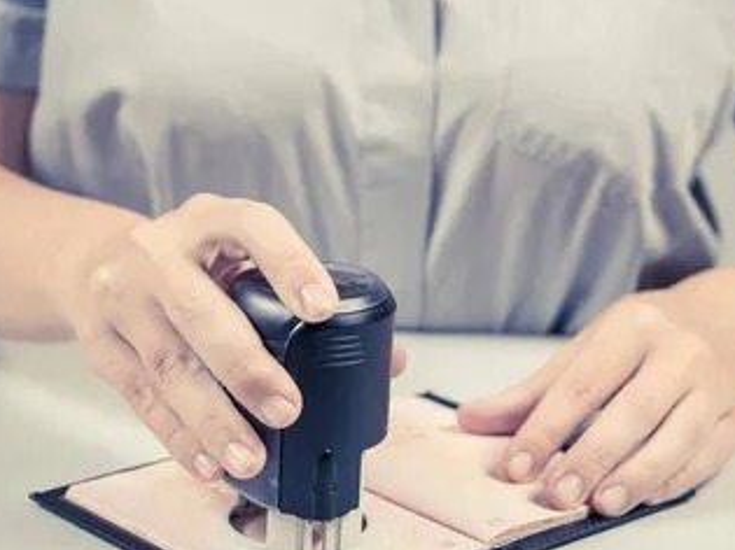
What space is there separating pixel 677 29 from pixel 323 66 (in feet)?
0.81

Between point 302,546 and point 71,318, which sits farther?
point 71,318

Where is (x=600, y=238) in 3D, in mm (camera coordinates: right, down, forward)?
(167, -26, 989)

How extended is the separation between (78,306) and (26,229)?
0.14 meters

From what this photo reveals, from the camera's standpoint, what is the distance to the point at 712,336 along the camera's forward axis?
2.55ft

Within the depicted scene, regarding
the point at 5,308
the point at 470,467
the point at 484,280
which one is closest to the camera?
the point at 470,467

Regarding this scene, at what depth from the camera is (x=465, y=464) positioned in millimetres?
688

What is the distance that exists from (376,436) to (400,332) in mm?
402

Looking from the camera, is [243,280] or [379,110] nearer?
[243,280]

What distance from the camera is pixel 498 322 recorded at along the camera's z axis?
103 cm

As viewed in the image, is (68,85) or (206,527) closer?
(206,527)

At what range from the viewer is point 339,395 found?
0.54 m

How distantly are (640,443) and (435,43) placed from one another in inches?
13.9

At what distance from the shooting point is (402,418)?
76 cm

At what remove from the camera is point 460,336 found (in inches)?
38.0

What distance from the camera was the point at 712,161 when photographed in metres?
1.48

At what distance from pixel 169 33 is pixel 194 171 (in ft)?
0.33

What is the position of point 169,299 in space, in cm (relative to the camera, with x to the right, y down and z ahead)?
(-8, 1, 59)

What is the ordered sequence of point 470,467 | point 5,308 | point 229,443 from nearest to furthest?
1. point 229,443
2. point 470,467
3. point 5,308

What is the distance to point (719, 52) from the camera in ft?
3.16

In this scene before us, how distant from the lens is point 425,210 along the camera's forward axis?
0.96 meters

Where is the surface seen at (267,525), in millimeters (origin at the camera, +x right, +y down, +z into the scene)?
(-43, 107, 591)

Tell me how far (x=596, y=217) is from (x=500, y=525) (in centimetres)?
40
